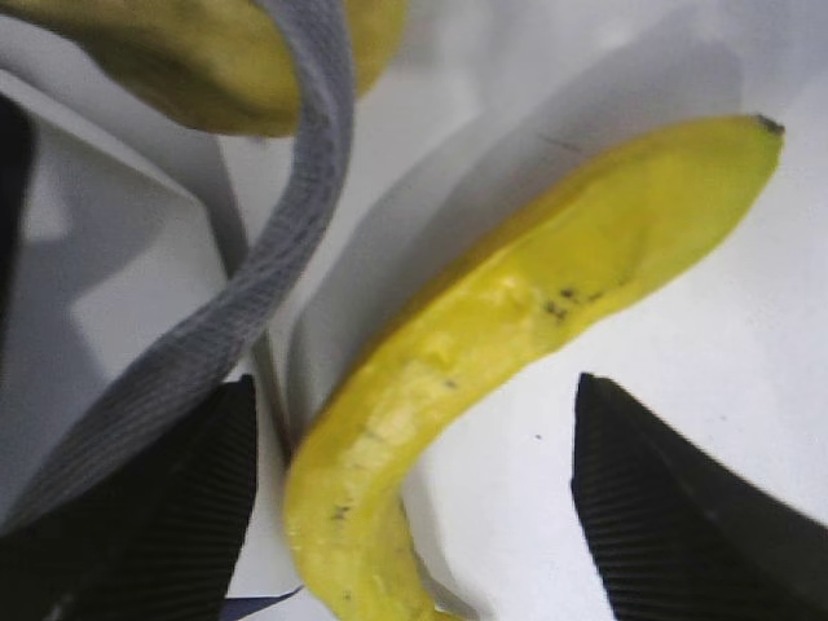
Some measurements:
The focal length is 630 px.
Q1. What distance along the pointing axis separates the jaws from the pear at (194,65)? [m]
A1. Roughly 0.03 metres

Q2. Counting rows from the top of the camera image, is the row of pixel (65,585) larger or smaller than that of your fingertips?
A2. Larger

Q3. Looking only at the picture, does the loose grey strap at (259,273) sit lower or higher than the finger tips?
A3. Higher

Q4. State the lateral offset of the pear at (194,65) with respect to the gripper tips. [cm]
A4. Left: 4 centimetres

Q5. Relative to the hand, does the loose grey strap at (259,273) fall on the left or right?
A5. Left

